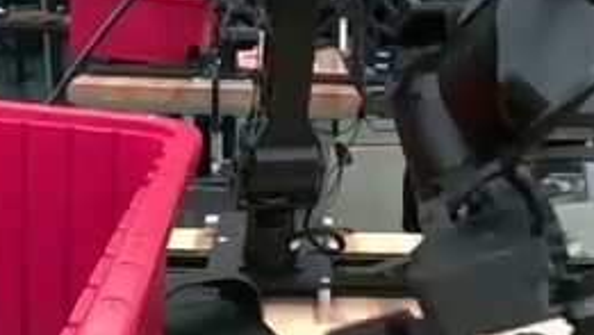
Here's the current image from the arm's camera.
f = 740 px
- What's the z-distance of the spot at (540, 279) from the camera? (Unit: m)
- The spot at (540, 279) is at a depth of 0.292 meters.
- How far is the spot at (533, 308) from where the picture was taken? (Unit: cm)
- The distance between the lens and the spot at (533, 308) is 29.4 centimeters.
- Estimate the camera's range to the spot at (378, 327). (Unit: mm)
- The spot at (378, 327) sits 371 millimeters from the camera.
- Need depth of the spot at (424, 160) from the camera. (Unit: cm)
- Along the camera's viewing axis, the spot at (424, 160) is 34.8 centimeters out.
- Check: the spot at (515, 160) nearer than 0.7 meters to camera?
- yes
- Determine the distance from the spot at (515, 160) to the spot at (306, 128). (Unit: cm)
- The real-world distance between the spot at (515, 160) and the spot at (306, 128) is approximately 38.6 centimeters.
